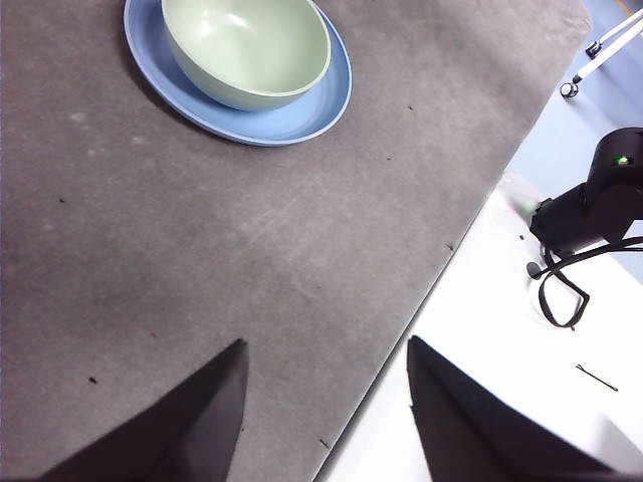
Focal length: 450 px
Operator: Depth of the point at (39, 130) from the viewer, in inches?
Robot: 12.7 inches.
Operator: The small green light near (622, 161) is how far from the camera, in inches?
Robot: 15.6 inches.
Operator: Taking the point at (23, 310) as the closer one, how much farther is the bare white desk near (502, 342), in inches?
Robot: 6.0 inches.
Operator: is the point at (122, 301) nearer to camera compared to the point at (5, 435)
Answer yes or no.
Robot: No.
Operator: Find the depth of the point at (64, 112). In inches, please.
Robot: 13.2 inches.
